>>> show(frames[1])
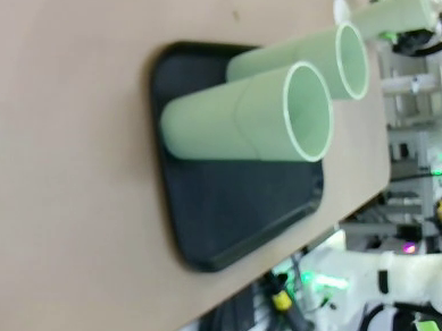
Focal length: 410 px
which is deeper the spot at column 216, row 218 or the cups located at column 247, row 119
spot at column 216, row 218
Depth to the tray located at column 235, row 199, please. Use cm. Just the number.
51.5
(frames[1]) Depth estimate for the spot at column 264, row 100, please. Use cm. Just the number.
33.1
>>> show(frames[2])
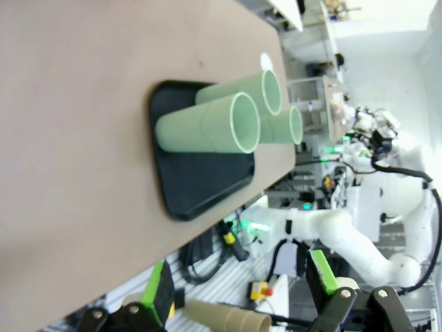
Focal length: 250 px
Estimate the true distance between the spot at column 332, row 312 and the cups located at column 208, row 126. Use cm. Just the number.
28.6
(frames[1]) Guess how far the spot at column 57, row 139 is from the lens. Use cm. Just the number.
33.9
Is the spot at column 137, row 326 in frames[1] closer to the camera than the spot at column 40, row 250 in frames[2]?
No
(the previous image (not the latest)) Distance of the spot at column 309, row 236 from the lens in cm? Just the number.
65.6
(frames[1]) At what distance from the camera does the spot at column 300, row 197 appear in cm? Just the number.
63.0
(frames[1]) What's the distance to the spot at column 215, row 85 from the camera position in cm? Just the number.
49.7
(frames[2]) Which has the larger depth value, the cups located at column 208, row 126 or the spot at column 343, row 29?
spot at column 343, row 29
